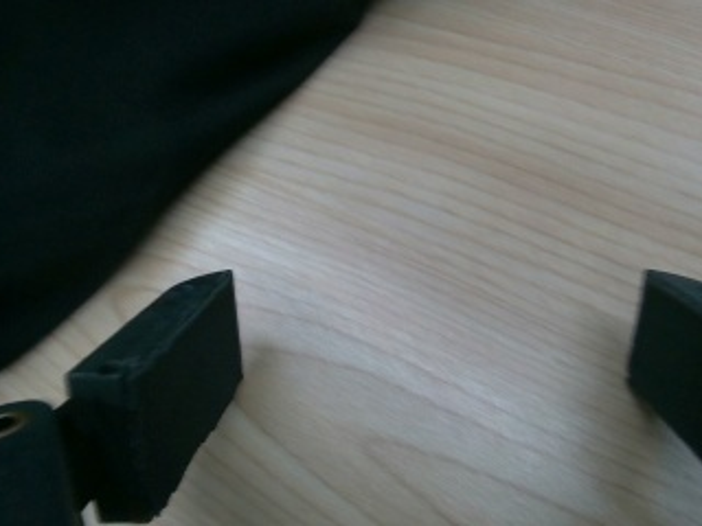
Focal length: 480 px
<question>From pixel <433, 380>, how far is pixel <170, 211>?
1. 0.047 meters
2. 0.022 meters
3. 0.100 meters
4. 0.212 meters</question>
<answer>3.</answer>
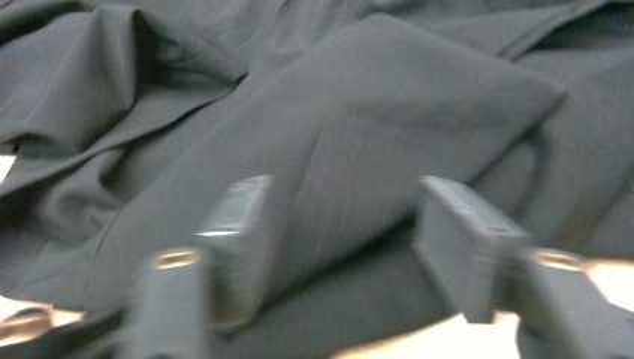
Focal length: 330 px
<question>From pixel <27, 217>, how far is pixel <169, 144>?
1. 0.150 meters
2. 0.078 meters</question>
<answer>2.</answer>
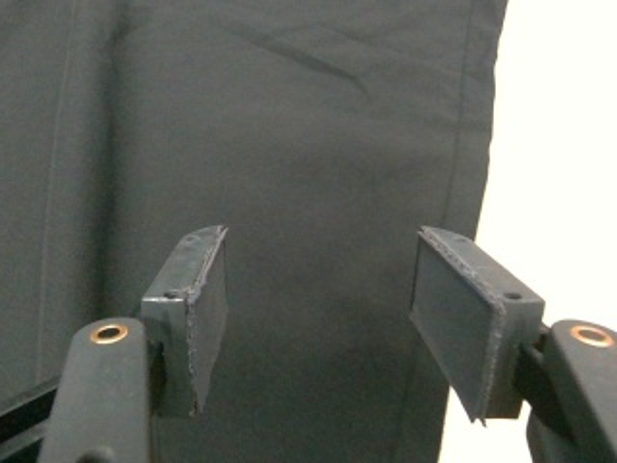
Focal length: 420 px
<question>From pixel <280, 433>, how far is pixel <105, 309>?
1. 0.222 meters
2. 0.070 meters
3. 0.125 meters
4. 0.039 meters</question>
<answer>2.</answer>
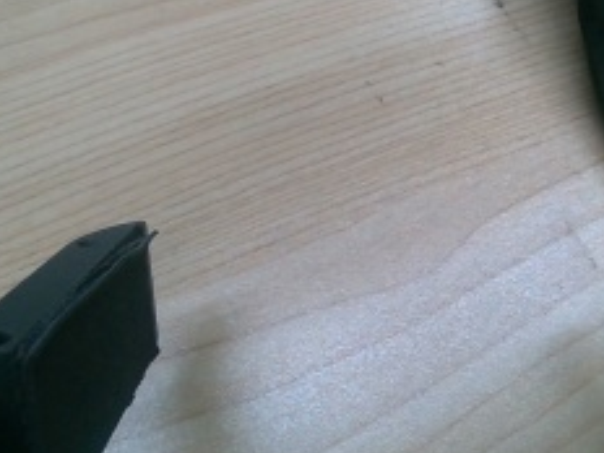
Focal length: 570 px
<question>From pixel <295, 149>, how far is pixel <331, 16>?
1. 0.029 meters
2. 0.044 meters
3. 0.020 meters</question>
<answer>2.</answer>
